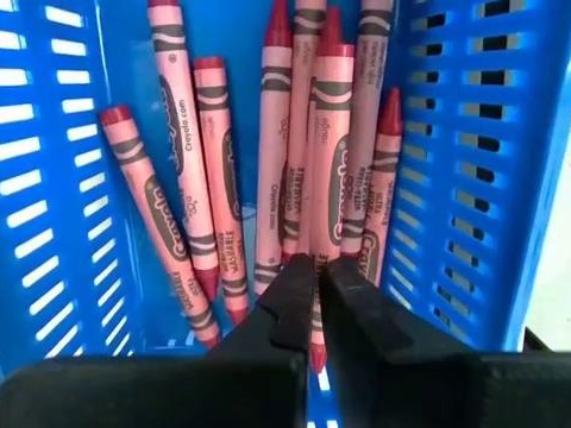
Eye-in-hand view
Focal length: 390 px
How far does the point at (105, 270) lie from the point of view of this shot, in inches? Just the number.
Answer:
4.5
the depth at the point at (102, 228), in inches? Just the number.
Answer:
4.5
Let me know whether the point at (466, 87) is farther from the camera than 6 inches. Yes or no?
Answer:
No
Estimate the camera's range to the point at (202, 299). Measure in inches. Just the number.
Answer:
5.1
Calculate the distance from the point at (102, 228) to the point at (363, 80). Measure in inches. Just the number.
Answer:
3.4
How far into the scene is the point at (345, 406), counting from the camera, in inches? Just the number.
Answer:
3.2
